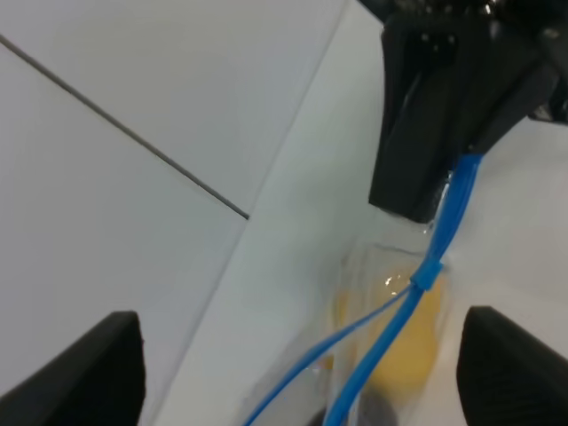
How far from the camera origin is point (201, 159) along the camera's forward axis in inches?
22.27

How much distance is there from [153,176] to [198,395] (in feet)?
0.710

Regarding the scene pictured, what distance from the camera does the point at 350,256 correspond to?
1.528 feet

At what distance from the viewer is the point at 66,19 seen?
0.477 m

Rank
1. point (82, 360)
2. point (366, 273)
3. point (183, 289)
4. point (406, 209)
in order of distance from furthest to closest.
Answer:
point (183, 289), point (366, 273), point (406, 209), point (82, 360)

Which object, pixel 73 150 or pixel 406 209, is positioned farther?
pixel 73 150

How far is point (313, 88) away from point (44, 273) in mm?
358

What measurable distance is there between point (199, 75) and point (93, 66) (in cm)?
10.0

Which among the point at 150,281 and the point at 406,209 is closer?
the point at 406,209

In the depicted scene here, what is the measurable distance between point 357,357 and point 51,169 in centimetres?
31.5

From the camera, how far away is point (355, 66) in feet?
2.039

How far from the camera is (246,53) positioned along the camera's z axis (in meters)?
0.561

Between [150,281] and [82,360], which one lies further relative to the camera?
[150,281]

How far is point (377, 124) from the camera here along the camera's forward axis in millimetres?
538

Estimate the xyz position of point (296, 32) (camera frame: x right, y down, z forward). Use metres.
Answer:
(0.015, -0.199, 0.607)

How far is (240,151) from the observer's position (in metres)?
0.586

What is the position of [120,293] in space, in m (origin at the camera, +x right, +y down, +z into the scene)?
(-0.161, 0.082, 0.536)

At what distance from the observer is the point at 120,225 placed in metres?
0.526

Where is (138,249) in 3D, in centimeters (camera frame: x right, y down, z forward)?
(-14.4, 4.0, 53.9)

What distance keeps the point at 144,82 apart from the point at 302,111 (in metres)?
0.200

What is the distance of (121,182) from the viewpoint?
0.524 m

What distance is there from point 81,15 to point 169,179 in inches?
6.62

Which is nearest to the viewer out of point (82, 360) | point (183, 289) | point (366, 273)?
point (82, 360)
